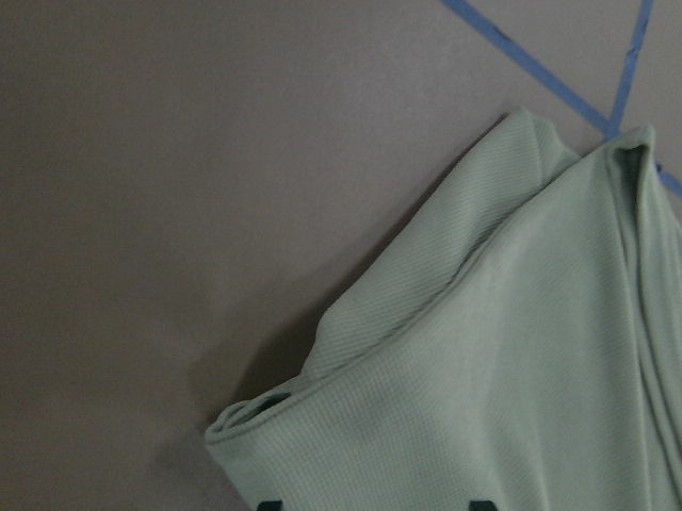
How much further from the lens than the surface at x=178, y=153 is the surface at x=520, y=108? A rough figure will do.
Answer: 7 cm.
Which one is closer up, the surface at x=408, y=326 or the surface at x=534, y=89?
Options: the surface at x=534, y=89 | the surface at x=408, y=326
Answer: the surface at x=408, y=326
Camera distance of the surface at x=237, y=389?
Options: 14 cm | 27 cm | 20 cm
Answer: 20 cm
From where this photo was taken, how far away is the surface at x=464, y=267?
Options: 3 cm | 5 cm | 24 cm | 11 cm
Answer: 24 cm
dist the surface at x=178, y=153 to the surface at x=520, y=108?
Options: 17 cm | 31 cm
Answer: 17 cm
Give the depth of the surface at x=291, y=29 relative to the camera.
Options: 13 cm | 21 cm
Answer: 21 cm
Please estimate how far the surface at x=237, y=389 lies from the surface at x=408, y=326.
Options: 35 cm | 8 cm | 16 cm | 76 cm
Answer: 8 cm
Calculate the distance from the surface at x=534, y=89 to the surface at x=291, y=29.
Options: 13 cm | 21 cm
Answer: 13 cm
